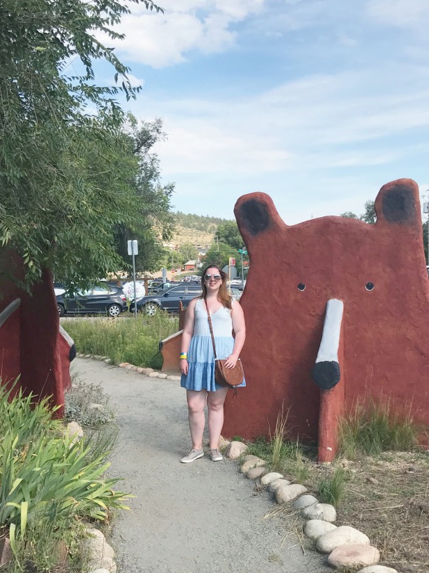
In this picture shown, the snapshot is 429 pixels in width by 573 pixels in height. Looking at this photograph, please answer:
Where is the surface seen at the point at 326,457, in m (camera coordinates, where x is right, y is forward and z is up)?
(0.90, 5.20, -1.37)

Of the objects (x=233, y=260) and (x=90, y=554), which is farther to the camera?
(x=233, y=260)

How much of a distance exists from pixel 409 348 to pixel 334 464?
121cm

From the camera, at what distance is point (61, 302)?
24310 millimetres

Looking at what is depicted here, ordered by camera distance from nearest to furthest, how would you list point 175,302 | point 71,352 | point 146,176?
point 71,352
point 175,302
point 146,176

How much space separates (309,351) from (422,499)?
1.76m

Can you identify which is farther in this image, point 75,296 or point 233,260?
point 233,260

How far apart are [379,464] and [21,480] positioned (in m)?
2.93

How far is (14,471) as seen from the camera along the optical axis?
12.0 ft

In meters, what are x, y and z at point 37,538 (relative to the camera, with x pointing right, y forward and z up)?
(-0.91, 3.33, -1.30)

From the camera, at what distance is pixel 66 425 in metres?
6.32

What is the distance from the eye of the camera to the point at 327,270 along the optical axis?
19.0 feet

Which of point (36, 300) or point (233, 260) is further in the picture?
point (233, 260)

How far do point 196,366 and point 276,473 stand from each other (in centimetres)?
109

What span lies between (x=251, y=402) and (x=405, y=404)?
1362mm

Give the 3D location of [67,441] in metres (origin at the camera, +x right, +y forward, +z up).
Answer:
(-1.02, 4.45, -1.07)

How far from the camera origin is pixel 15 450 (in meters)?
4.12

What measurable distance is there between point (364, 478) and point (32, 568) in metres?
2.57

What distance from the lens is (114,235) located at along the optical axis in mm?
5688

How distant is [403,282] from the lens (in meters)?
5.58

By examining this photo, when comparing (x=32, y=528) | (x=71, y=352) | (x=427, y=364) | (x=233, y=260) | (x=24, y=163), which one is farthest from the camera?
(x=233, y=260)

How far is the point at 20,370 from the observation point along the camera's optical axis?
6449mm

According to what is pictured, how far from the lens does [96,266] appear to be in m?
5.35
